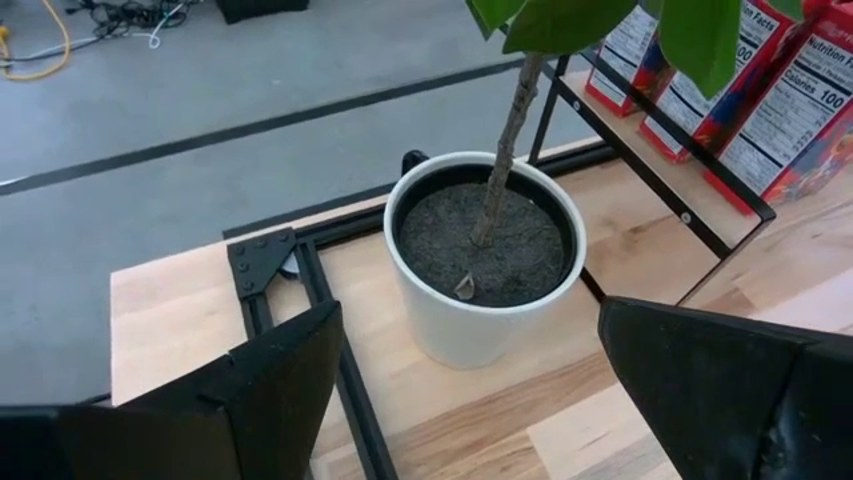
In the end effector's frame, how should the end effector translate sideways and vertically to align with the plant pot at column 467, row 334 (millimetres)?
right 13 millimetres / down 93 millimetres

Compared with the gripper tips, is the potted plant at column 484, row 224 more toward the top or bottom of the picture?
top

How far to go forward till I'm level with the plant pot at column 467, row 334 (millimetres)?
145 millimetres

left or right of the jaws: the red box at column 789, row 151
right

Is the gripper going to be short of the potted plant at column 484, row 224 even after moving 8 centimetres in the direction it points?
yes

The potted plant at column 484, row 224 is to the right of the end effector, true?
yes

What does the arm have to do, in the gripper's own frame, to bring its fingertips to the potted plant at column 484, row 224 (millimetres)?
right 24 millimetres / down 28 millimetres / forward 170 millimetres

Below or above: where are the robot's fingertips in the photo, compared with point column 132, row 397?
above

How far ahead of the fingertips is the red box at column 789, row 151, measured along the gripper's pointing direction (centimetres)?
15.6 centimetres

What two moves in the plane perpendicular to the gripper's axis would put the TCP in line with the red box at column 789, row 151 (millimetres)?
right 198 millimetres / up 21 millimetres

